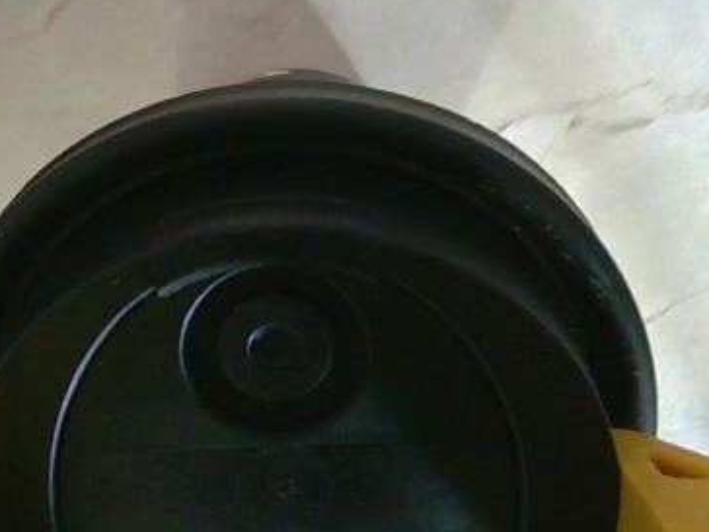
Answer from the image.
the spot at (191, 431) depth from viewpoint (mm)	78
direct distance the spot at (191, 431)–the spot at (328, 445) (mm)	14
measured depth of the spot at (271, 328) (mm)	75
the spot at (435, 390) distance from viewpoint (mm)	79
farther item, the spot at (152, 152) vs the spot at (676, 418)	spot at (676, 418)
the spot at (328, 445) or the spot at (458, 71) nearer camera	spot at (328, 445)
